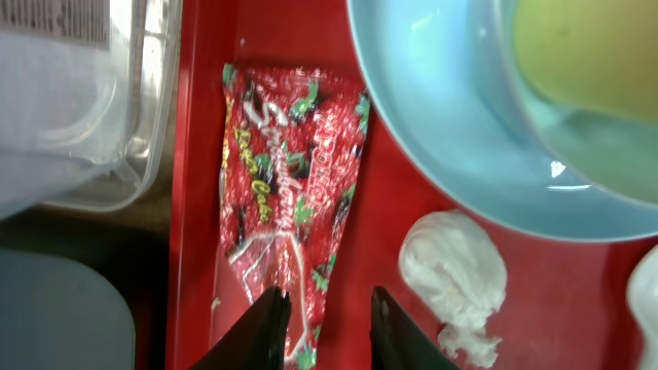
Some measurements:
The surface at (75, 205) from the surface at (598, 266), distance?
Answer: 23cm
The surface at (202, 281) from the surface at (246, 84), distance?
Answer: 9cm
The surface at (444, 264) from the surface at (22, 161), distance?
Answer: 17cm
Range to the surface at (246, 84)?
Answer: 13cm
Estimate depth: the surface at (598, 266).
Answer: 15cm
The surface at (202, 281) and the surface at (444, 264): which of them is farther from the lens?
Answer: the surface at (202, 281)
I need to know: is the surface at (75, 205) over 7cm from the camera? Write 1 for yes and 0 for no.
Answer: 1
What's the z-distance of the surface at (375, 215) from the camera?
Answer: 14cm
